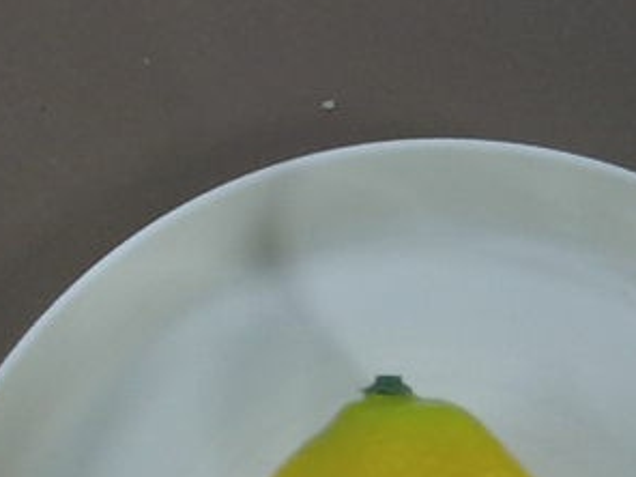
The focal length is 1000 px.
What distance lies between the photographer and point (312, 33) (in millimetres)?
201

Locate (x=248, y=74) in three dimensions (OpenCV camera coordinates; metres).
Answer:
(-0.014, -0.033, 0.201)

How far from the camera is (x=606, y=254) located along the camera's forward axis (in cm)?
18.3

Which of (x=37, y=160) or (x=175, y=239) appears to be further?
(x=37, y=160)

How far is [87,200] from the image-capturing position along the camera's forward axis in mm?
199

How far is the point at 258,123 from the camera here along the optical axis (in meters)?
0.200

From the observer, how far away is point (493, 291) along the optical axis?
186 millimetres

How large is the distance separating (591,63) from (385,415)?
89 mm

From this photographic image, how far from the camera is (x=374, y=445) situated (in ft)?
0.485

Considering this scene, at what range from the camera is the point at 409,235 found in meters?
0.185

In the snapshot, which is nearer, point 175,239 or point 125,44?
point 175,239

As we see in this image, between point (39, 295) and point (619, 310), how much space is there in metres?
0.110

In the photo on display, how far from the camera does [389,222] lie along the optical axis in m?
0.184

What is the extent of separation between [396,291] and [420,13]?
5.8 cm

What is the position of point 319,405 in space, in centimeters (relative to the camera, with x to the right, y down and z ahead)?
(0.0, 3.0, 18.5)

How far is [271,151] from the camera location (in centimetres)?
19.9

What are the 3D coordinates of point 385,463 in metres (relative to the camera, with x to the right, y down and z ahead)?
(0.009, 0.032, 0.145)

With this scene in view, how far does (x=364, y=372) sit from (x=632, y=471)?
50mm

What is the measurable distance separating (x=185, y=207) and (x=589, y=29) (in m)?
0.089
